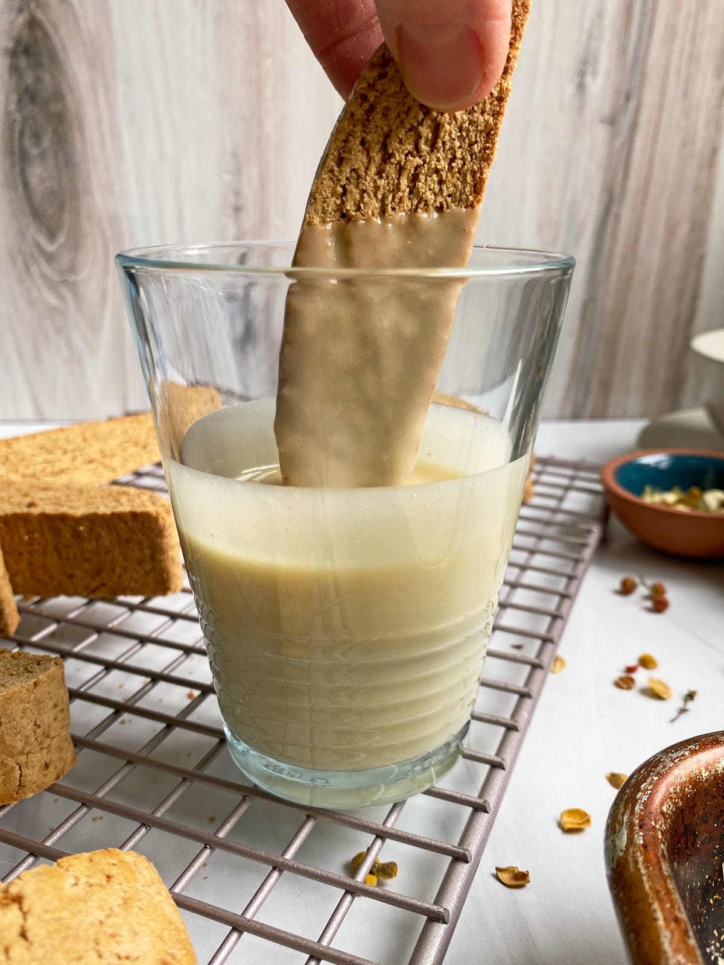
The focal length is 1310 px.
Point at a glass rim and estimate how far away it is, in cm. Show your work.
Location: (466, 271)
Edges: (115, 260), (574, 263)
Apparent span = sqrt((574 - 115)^2 + (263 - 260)^2) = 459 px
Physical span: about 8.0 cm
Distance from the camera = focal length * physical span / apparent span = 1310 * 8.0 / 459 = 22.8 cm
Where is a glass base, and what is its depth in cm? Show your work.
Location: (346, 780)
Edges: (247, 776), (448, 770)
Apparent span = sqrt((448 - 247)^2 + (776 - 770)^2) = 201 px
Physical span: about 4.0 cm
Distance from the camera = focal length * physical span / apparent span = 1310 * 4.0 / 201 = 26.1 cm
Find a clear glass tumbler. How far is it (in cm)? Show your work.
Location: (341, 560)
Edges: (329, 274), (356, 803)
Apparent span = sqrt((356 - 329)^2 + (803 - 274)^2) = 530 px
Physical span: about 9.9 cm
Distance from the camera = focal length * physical span / apparent span = 1310 * 9.9 / 530 = 24.5 cm
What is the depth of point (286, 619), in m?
0.24
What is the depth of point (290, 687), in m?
0.25
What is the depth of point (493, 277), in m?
0.22
